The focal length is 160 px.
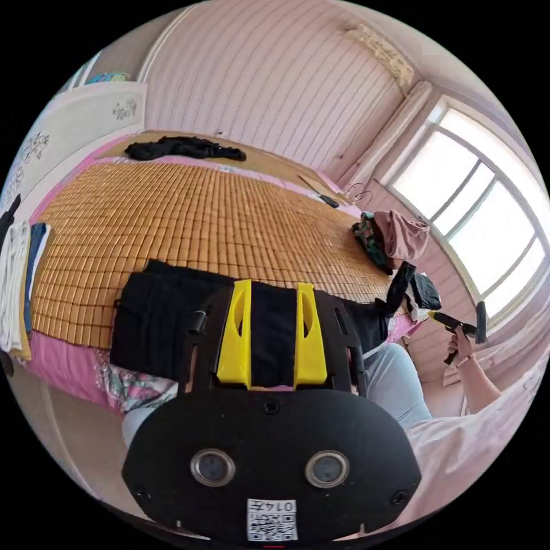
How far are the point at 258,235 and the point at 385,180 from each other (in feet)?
8.616

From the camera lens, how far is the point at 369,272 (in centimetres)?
68.4

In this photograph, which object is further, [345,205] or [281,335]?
[345,205]

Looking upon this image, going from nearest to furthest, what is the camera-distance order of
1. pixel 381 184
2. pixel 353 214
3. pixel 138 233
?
pixel 138 233 < pixel 353 214 < pixel 381 184

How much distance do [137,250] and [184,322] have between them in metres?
0.217

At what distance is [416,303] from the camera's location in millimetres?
560

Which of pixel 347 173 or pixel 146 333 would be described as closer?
pixel 146 333

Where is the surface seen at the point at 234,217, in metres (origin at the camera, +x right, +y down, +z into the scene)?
(-0.141, -0.207, 0.503)

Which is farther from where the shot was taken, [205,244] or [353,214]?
[353,214]

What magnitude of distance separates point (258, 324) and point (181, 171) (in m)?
0.759

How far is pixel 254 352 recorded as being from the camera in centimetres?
26.8

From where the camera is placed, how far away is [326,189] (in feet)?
4.470

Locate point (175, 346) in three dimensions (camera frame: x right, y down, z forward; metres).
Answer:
(-0.162, 0.106, 0.214)

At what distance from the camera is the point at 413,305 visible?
562mm

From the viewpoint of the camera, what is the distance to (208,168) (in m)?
0.686

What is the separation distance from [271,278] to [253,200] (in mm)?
408

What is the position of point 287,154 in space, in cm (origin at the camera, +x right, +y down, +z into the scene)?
(12.8, -158.0, 167.0)

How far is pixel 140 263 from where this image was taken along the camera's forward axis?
0.892ft

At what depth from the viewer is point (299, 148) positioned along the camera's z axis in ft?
5.367

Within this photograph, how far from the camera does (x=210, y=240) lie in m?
0.399

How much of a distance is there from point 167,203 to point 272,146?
180.4cm

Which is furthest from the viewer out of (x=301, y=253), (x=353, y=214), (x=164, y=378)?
(x=353, y=214)

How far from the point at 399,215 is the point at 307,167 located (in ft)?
5.710
